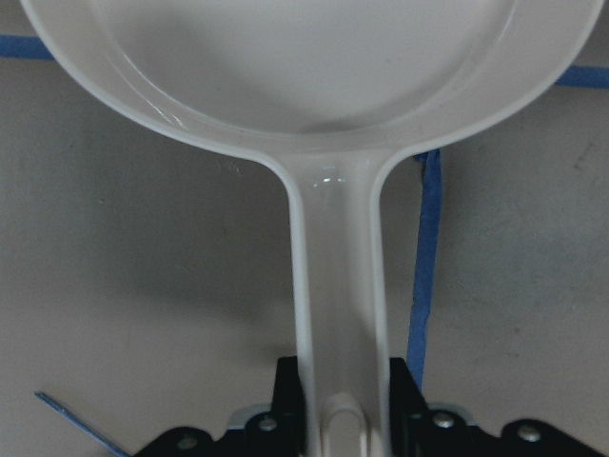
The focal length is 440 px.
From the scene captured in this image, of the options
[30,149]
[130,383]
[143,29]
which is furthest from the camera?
[130,383]

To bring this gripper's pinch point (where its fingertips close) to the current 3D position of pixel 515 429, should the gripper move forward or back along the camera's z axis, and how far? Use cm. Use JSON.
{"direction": "back", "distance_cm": 5.3}

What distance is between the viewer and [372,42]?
0.671 feet

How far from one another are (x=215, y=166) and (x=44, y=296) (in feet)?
0.361

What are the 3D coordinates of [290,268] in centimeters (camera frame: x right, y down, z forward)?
(-0.8, 1.9, 22.6)

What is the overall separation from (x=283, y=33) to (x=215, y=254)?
111 millimetres

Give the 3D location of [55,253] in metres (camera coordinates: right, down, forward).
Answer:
(-0.125, 0.012, 0.220)

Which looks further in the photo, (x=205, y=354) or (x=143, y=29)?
(x=205, y=354)

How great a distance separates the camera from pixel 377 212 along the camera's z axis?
14.9cm

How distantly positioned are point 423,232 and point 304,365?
11.2 cm

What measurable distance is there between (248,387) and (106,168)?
13.4cm

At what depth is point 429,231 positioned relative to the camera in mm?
226

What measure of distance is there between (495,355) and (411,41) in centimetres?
16.7

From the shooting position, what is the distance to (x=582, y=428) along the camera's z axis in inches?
9.72

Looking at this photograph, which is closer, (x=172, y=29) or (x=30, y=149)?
(x=172, y=29)

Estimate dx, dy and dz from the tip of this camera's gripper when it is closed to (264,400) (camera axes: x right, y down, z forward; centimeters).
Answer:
(-3.5, 3.4, 7.6)

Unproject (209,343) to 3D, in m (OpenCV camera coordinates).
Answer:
(-0.051, 0.059, 0.231)

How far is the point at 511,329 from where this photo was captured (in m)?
0.236

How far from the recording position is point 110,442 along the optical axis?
237 millimetres

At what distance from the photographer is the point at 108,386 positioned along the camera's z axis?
23.2 cm

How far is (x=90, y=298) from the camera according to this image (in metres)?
0.224

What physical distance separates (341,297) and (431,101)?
11.1 centimetres

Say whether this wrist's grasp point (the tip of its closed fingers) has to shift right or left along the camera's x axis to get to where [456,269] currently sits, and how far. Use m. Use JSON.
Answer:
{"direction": "right", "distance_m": 0.065}

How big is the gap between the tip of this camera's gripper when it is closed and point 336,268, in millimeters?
46

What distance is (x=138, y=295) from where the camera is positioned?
0.225 m

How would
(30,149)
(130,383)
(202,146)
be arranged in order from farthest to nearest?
(130,383) > (30,149) > (202,146)
